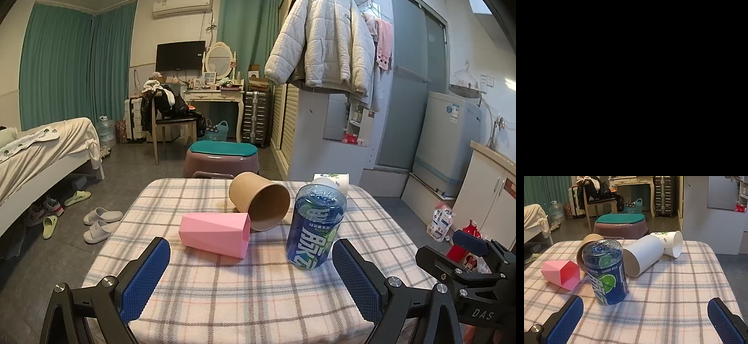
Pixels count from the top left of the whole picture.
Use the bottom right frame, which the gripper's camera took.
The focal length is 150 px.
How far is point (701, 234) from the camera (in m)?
1.297
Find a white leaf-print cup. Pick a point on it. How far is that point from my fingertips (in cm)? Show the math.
Where the fingertips would meet: at (647, 295), depth ~ 12.9 cm
White leaf-print cup: at (669, 242), depth ~ 37.2 cm
Ahead = object depth - fingertip depth = 37.2 - 12.9 = 24.3 cm
Right of the fingertips ~ 5.7 cm
Down from the fingertips ~ -6.6 cm
Total distance = sqrt(ahead**2 + right**2 + down**2) = sqrt(24.3**2 + 5.7**2 + (-6.6)**2) = 25.8 cm
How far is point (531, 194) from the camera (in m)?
2.495
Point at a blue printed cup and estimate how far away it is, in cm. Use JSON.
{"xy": [605, 272], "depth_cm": 23.2}
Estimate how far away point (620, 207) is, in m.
1.855
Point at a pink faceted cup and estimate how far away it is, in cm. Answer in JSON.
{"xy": [561, 272], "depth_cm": 27.6}
